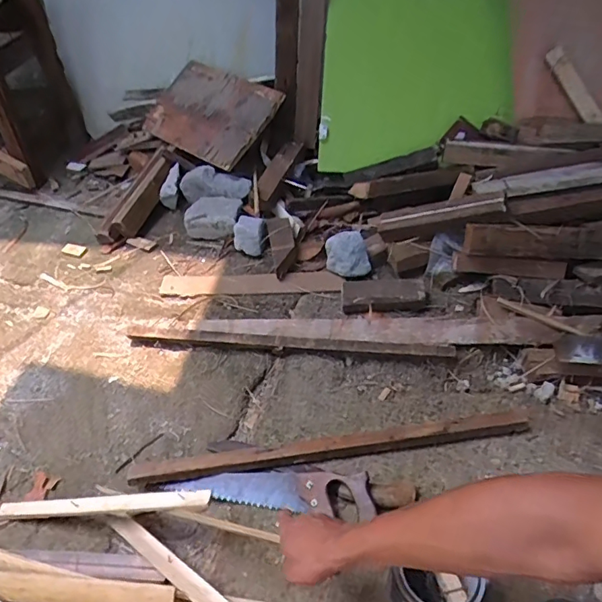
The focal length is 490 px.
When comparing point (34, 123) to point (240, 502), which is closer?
point (240, 502)

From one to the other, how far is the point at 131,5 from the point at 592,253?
1.34 metres

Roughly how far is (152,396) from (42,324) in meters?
0.34

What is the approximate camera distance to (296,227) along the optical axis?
1174mm

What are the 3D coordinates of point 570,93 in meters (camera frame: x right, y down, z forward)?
(0.578, -0.446, 1.053)

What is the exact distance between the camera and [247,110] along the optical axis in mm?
1223

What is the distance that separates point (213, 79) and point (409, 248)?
0.69m

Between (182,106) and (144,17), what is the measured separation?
0.30 m

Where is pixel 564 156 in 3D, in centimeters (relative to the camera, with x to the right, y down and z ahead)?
(65.9, -36.1, 122.6)

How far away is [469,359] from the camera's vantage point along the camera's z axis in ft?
3.23

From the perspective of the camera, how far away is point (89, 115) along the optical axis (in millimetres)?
1531

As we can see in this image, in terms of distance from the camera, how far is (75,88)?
1479 mm

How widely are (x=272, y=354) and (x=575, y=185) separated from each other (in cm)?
79.7

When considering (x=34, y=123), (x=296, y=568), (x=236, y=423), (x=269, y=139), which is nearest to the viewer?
(x=296, y=568)

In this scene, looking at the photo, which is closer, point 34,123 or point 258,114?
point 258,114

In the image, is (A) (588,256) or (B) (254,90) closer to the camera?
(A) (588,256)

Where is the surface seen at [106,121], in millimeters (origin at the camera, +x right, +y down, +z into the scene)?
(-611, -565, 1543)

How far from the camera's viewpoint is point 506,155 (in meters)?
1.22

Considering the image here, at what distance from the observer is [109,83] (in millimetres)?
1487

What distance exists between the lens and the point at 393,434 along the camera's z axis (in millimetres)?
826

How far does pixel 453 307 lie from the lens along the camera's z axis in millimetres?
1072

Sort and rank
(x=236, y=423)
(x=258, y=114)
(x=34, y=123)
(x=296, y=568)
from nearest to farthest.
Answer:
1. (x=296, y=568)
2. (x=236, y=423)
3. (x=258, y=114)
4. (x=34, y=123)

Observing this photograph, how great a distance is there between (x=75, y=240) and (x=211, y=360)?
54.0 centimetres
